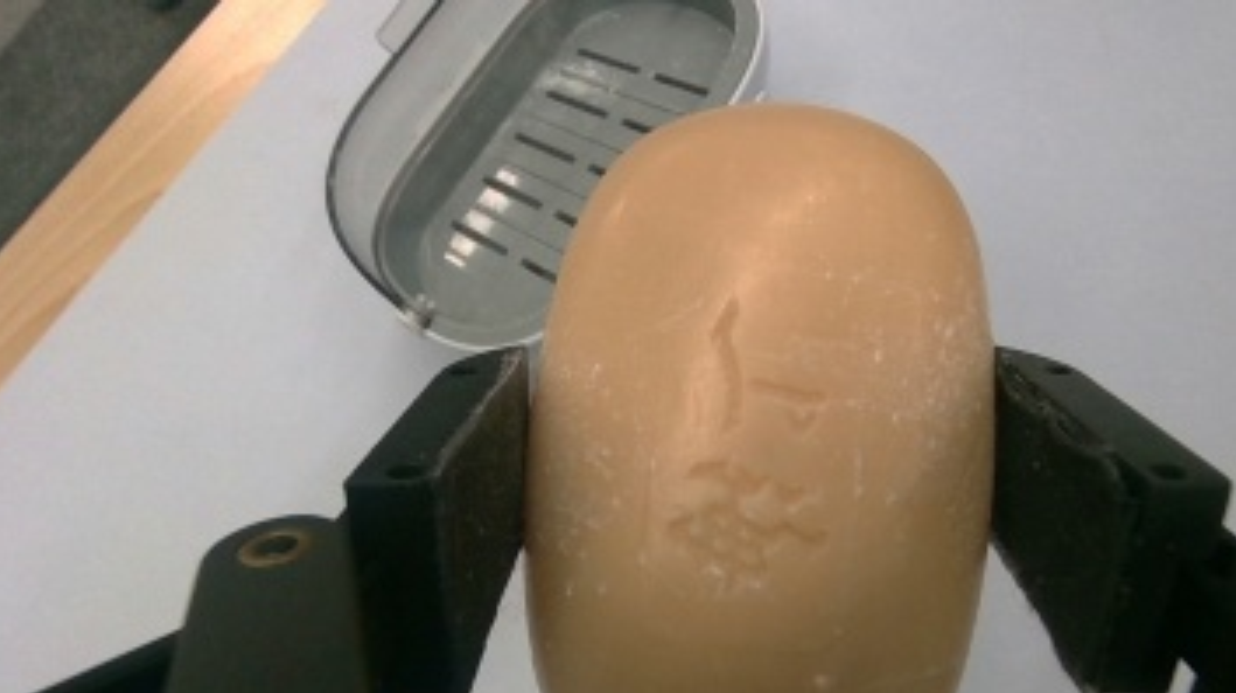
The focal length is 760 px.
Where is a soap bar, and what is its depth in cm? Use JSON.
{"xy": [758, 502], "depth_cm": 7.8}
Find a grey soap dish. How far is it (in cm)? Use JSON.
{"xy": [526, 85], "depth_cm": 22.9}
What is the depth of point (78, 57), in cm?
108.3
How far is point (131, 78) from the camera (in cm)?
106.2
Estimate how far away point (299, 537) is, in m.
0.073
